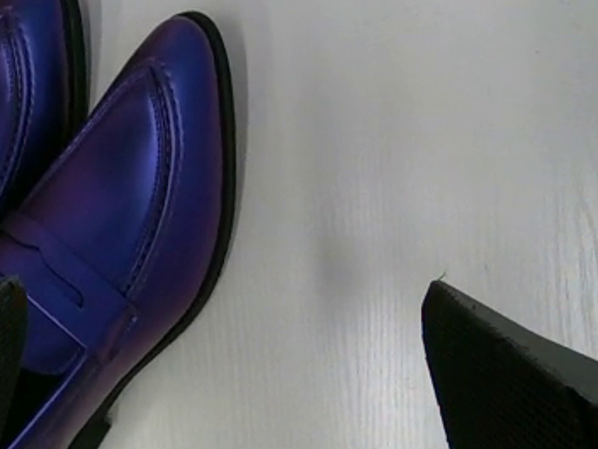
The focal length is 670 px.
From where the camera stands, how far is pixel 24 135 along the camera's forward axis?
13.18 inches

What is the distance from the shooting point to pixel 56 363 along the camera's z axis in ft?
0.983

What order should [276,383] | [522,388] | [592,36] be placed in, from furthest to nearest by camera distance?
1. [276,383]
2. [592,36]
3. [522,388]

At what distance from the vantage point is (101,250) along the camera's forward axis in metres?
0.308

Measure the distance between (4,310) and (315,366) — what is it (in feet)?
0.761

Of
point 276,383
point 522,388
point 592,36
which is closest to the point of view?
point 522,388

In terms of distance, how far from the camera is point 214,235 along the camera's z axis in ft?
1.094

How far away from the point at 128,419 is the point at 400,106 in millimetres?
228

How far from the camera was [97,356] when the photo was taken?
1.006ft

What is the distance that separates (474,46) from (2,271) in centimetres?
24.9

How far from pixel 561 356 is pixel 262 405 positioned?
0.270 m

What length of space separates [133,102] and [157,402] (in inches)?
6.66

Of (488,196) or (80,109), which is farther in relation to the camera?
(80,109)

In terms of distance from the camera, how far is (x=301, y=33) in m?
0.347

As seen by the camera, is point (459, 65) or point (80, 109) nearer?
point (459, 65)

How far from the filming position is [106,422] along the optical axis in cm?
36.1

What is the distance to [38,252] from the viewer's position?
30.4cm

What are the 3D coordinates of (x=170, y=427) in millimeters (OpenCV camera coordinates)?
(-72, 113, 368)

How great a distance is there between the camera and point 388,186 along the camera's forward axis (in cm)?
33.8

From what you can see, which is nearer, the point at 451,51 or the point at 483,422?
the point at 483,422

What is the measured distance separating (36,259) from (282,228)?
12.5cm

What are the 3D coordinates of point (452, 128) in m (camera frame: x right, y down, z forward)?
(0.074, -0.047, 0.330)

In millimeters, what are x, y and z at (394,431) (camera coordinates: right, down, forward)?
(47, 103, 339)
